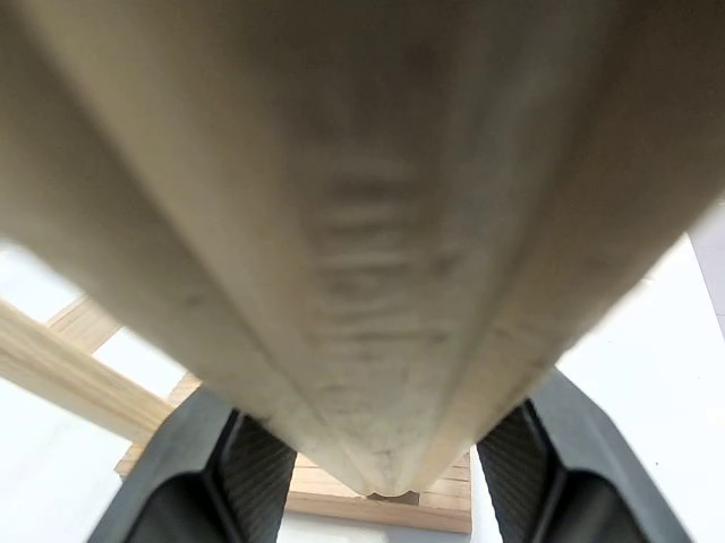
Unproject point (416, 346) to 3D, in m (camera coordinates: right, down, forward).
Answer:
(0.006, 0.008, 0.050)

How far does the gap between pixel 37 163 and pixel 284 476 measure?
0.071m

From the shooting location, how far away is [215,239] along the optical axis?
3.9cm

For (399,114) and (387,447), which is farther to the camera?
(387,447)

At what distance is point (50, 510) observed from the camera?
9.21 inches

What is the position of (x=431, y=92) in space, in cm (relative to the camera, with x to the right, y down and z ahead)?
(0.5, -1.9, 3.3)

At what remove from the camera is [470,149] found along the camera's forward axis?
3.5cm

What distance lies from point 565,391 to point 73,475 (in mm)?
343

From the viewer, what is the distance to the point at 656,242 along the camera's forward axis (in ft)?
0.130

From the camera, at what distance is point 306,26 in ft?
0.100

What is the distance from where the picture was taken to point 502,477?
0.070 m

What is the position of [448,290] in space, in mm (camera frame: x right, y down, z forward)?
(9, -1, 43)

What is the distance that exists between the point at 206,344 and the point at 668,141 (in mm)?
60

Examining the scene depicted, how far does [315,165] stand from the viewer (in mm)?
35

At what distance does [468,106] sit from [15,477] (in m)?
0.398

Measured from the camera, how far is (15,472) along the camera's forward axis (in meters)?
0.263

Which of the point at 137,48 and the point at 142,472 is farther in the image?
the point at 142,472

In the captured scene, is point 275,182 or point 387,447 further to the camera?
point 387,447

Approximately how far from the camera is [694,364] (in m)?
0.242

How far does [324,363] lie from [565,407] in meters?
0.043

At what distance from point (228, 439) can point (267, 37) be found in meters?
0.056
